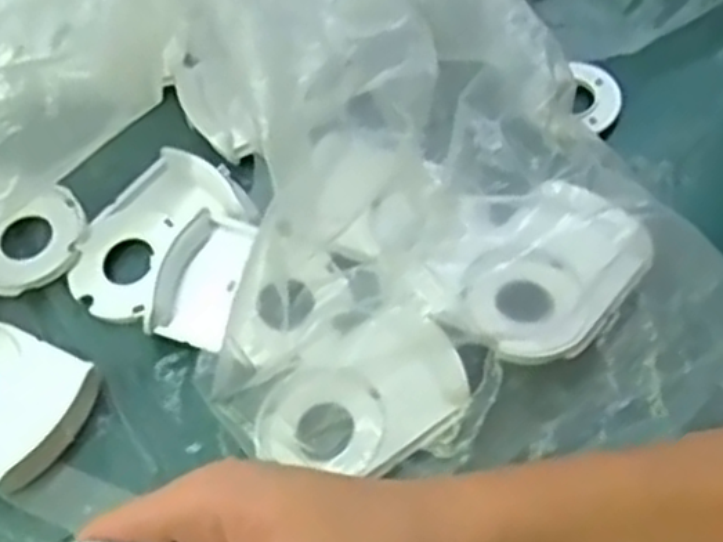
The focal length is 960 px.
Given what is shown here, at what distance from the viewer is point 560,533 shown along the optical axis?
11.12 inches

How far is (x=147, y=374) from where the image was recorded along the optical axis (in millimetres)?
402

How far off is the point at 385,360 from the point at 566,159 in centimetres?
11.2

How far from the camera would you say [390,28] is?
378 mm

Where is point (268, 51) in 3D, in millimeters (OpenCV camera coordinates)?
(-32, -77, 348)

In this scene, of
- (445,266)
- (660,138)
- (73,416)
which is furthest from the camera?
(660,138)

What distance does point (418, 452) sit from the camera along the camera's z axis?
1.164ft

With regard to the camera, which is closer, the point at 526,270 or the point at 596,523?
the point at 596,523

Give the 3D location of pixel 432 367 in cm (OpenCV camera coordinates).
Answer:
(2.7, 3.7, 37.0)

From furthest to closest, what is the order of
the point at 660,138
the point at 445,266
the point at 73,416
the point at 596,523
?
the point at 660,138, the point at 73,416, the point at 445,266, the point at 596,523

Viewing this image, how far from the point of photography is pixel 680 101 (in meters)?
0.439

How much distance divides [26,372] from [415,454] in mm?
167

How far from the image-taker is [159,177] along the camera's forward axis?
1.461ft

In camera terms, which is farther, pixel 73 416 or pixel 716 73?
pixel 716 73

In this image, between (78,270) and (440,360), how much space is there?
16.8 cm

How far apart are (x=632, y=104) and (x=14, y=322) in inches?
11.38

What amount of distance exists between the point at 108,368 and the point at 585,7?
0.922 feet

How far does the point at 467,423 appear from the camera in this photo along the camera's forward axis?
1.166ft

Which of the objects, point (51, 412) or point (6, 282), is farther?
point (6, 282)

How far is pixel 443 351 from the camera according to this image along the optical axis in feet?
1.212

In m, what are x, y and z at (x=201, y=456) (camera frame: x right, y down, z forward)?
(-0.062, 0.073, 0.379)

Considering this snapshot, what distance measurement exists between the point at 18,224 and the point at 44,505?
133 mm

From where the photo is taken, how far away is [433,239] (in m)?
0.352
